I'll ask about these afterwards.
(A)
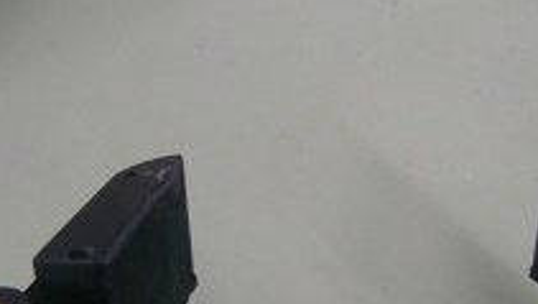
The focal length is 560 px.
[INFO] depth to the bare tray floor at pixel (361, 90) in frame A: 17.2 cm.
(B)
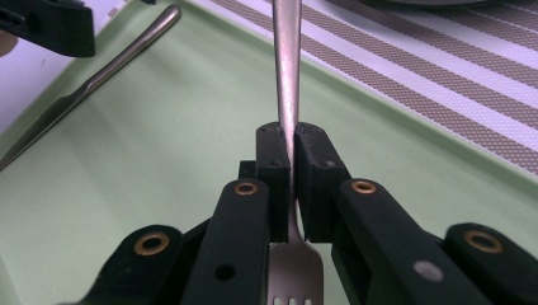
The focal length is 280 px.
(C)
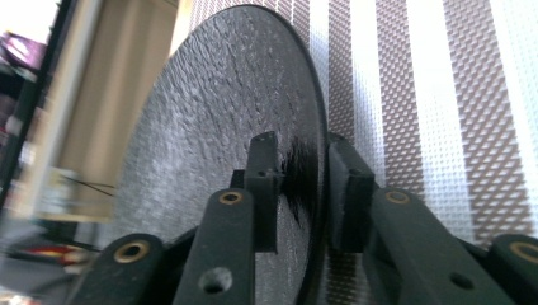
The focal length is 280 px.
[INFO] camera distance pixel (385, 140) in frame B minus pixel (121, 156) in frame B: -5.3 cm.
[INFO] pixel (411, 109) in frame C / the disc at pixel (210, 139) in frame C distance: 10.5 cm.
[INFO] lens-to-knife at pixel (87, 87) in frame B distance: 24.4 cm.
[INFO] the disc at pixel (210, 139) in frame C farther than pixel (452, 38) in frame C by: 7.3 cm.
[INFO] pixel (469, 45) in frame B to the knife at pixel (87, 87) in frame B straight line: 29.5 cm.
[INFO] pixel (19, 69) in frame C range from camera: 114.3 cm.
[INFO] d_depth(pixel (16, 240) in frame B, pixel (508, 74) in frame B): 5.7 cm.
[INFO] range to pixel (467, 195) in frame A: 13.9 cm.
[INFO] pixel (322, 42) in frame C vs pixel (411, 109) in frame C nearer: Pixel (411, 109) in frame C.
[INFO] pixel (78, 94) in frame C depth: 111.6 cm.
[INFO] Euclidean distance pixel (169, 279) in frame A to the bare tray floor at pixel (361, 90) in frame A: 9.9 cm.
